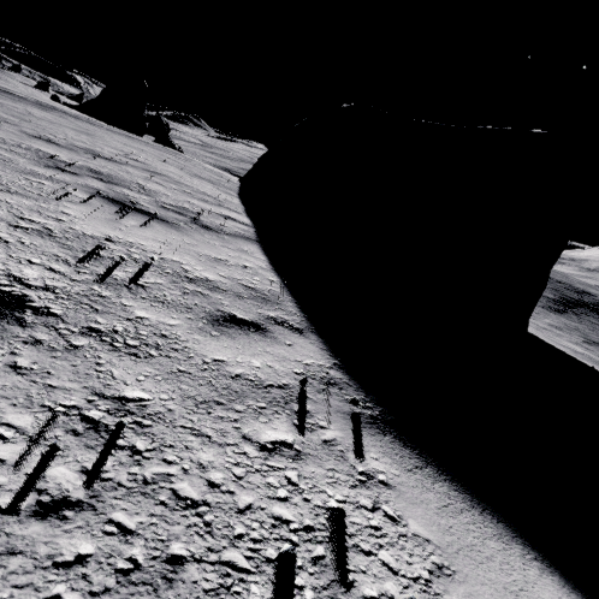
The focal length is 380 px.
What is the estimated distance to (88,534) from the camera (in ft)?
2.85

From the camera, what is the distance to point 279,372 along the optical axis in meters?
2.03

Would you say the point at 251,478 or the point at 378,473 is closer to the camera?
the point at 251,478

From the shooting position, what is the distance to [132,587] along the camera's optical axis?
31.3 inches

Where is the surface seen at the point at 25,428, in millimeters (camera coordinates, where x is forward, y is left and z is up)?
(1093, 801, -381)

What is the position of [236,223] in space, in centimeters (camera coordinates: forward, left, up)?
(606, 99, 116)

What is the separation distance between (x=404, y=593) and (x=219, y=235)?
4.37 m

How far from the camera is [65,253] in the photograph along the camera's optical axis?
2.45 m

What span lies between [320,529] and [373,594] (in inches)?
8.6

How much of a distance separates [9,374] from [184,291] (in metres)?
1.37

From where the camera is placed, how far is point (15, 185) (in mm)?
3570

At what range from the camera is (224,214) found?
636 cm

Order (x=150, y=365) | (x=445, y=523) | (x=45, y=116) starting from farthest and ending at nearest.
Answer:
(x=45, y=116) → (x=150, y=365) → (x=445, y=523)

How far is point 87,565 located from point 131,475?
28 centimetres

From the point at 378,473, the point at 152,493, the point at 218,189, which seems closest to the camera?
the point at 152,493

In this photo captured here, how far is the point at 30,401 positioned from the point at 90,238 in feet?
6.56

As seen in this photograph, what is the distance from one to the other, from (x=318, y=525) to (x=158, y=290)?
178cm

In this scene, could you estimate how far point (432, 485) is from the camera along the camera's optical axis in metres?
1.59

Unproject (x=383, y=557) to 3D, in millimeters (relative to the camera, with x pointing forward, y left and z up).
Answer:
(1124, -254, -788)

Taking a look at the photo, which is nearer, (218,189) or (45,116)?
(218,189)

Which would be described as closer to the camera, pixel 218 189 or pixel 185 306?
pixel 185 306

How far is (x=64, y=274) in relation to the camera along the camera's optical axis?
2.16 metres

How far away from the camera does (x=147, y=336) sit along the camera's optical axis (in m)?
1.87
